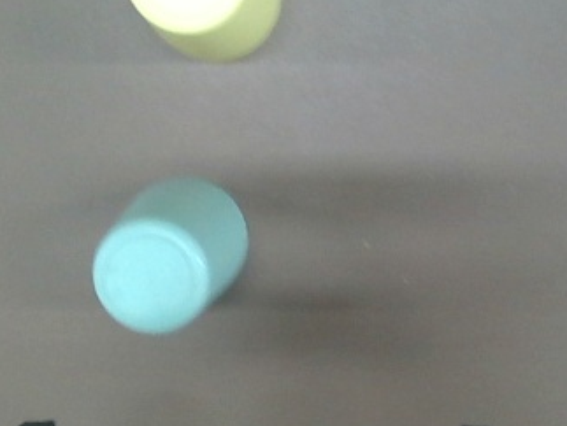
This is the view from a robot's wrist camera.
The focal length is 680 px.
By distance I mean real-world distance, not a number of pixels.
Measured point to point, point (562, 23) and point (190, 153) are twenty-two centimetres apart.
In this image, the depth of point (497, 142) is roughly thirty-nine centimetres.
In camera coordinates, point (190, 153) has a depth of forty centimetres.
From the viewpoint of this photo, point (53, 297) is forty-two centimetres away.
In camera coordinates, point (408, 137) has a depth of thirty-nine centimetres.
